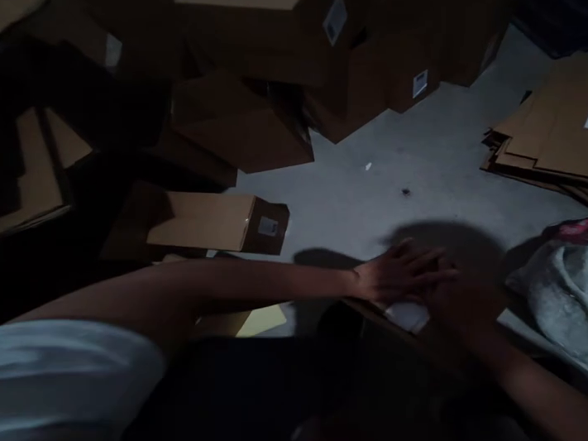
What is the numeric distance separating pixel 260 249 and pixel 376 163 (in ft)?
1.410

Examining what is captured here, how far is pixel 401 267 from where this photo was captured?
0.400 metres

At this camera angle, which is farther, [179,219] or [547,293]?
[179,219]

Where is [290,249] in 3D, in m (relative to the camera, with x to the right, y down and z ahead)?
(-0.005, 0.106, 0.724)

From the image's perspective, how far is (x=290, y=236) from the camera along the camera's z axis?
0.735m

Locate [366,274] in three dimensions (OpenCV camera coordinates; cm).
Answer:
(11.8, 11.8, 40.9)

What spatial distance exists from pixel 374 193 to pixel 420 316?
1.390 feet

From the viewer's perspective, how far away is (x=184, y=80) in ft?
2.130

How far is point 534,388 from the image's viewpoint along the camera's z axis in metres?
0.213

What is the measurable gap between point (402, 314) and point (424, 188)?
418 mm

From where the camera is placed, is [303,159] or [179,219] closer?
[179,219]

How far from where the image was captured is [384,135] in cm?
71.5

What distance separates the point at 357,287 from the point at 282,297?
130 millimetres

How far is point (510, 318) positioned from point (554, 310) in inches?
9.84

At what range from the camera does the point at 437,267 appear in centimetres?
37.0

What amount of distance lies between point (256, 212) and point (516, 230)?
0.600 metres

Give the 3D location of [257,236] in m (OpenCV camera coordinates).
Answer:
(-0.075, 0.048, 0.625)

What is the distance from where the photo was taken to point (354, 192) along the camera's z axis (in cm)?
69.4

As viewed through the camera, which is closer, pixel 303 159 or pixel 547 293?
pixel 547 293

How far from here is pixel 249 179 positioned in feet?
2.764

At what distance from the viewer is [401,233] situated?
597 mm
